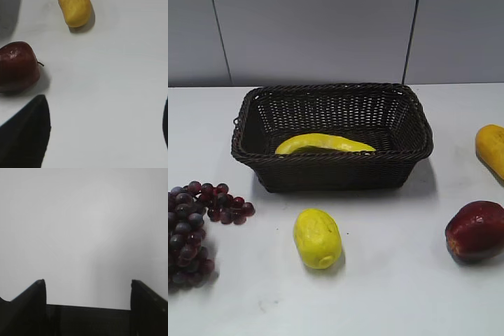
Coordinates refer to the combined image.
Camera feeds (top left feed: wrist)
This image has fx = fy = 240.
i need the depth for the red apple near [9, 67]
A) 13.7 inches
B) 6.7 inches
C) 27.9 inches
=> A)
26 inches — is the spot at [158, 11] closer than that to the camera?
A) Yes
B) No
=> A)
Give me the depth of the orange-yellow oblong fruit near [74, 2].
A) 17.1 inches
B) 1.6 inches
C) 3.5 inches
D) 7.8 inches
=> A)
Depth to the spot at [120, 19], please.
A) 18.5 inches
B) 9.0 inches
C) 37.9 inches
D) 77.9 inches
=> A)
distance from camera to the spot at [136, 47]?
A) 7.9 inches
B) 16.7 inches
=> B)
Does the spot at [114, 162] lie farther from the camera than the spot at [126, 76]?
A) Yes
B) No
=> B)
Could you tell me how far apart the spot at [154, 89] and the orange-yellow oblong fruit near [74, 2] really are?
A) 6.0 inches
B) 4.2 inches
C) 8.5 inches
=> C)
